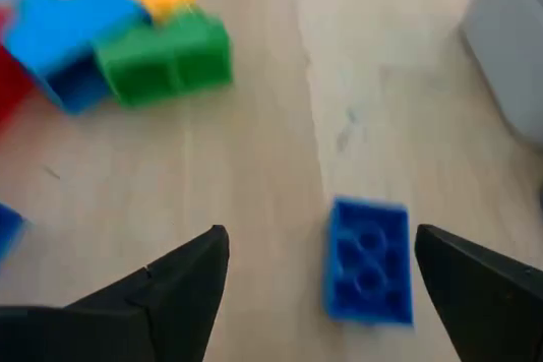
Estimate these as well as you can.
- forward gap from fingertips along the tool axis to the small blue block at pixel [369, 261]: 14 mm
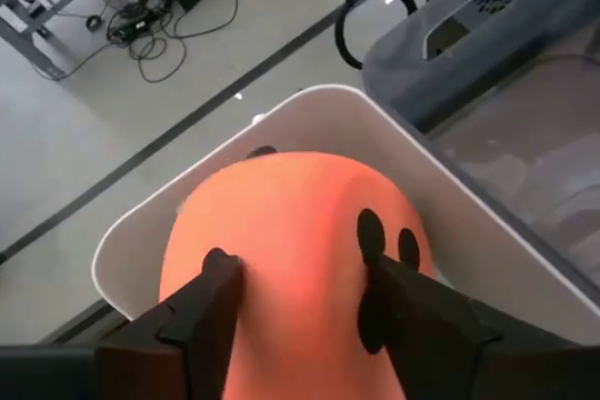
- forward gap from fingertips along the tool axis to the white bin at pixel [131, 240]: 44 mm
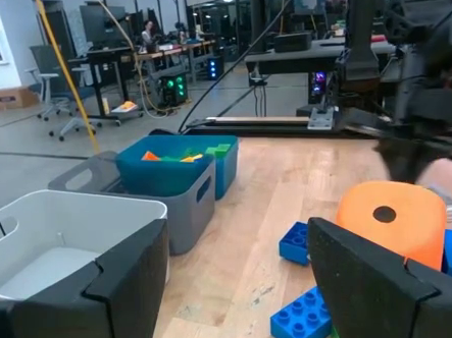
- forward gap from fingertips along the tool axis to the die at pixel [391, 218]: 140 mm
